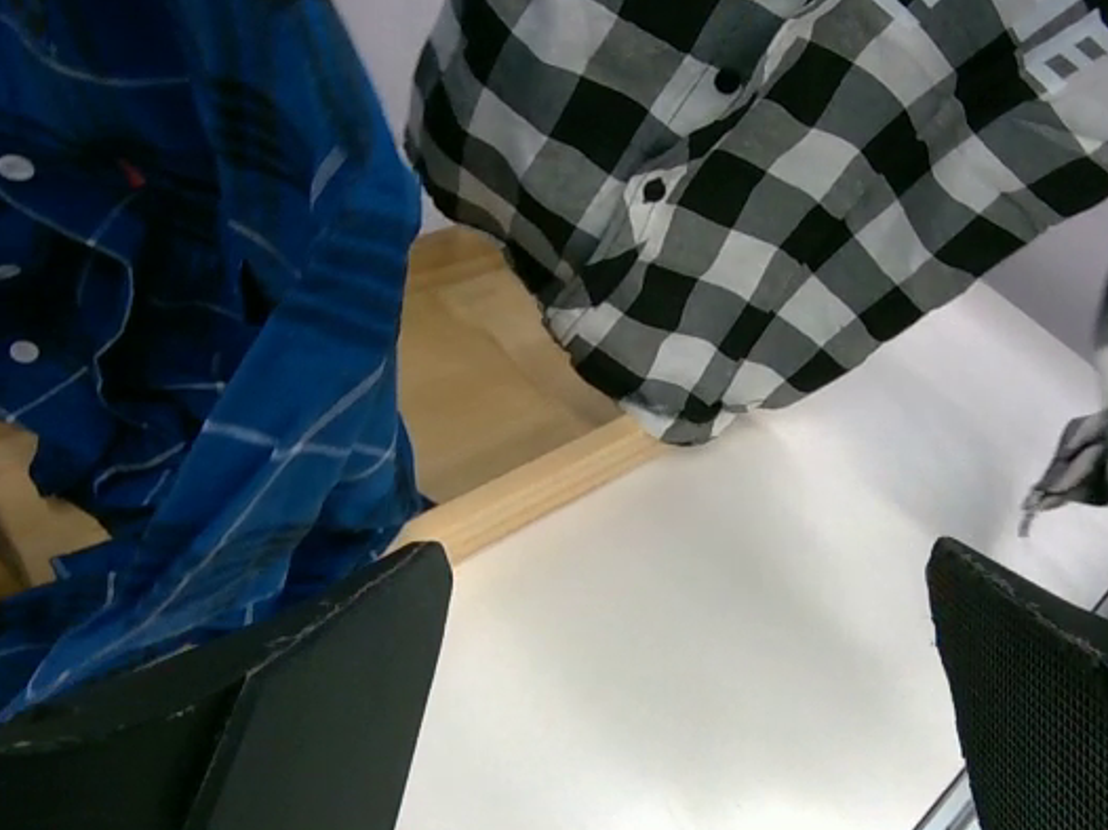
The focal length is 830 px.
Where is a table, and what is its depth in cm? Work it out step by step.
Pixel: (685, 559)
Endpoints: (551, 516), (917, 817)
Size in the image = sqrt((917 - 551)^2 + (817 - 516)^2) = 474 px
Actual size ≈ 29.9 cm
Depth = focal length * actual size / size in the image = 830 * 29.9 / 474 = 52.4 cm
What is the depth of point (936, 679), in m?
0.553
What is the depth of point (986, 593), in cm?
11.9
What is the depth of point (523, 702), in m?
0.485
